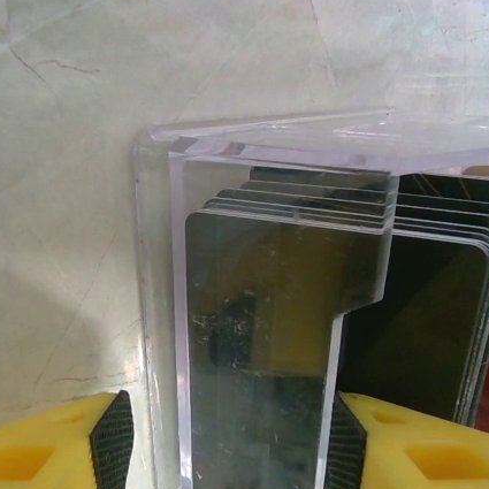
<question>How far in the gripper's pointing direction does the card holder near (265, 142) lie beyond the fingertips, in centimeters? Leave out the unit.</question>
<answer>3.6</answer>
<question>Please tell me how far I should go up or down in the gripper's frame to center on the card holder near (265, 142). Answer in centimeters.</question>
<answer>up: 4.8</answer>
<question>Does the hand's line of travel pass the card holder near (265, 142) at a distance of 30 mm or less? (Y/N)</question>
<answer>N</answer>
